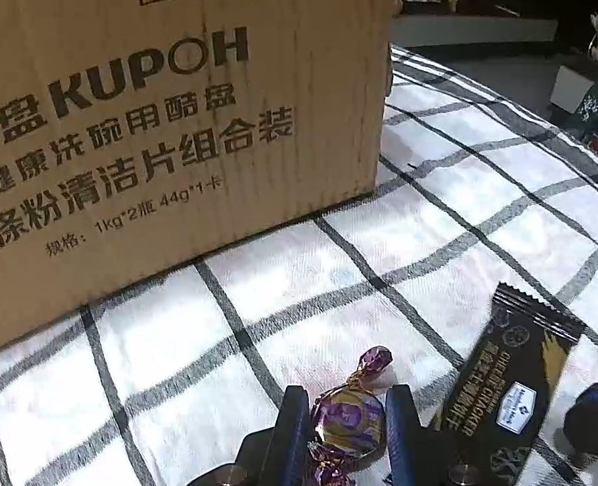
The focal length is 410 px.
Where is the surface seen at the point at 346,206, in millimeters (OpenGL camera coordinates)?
(23, 18, -205)

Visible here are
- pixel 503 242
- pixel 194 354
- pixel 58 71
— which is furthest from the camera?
pixel 503 242

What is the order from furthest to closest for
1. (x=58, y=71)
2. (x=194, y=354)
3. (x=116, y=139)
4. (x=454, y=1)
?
(x=454, y=1) > (x=194, y=354) > (x=116, y=139) > (x=58, y=71)

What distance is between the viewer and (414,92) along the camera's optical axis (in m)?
0.307

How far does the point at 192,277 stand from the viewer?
0.576 ft

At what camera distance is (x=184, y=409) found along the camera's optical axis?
132 millimetres

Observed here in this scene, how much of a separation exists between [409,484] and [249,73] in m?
0.130

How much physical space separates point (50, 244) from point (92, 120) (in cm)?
5.0

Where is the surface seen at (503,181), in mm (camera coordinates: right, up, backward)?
(118, 39, -220)

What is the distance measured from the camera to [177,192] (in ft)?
0.495

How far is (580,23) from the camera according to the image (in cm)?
274.9

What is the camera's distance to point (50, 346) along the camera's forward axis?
0.496 feet

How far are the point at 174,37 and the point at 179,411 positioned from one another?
0.401 feet

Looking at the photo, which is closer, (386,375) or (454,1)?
(386,375)

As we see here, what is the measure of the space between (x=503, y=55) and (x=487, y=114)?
3.062 m

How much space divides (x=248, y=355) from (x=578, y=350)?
0.134 meters

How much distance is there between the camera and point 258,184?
0.548 feet

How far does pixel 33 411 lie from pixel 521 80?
113.26 inches

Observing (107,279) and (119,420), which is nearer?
(119,420)

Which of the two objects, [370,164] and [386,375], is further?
[370,164]

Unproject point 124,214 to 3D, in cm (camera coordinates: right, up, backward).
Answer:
(-6.5, 1.2, -14.5)

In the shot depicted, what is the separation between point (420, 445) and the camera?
8.4 cm

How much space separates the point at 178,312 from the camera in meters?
0.162
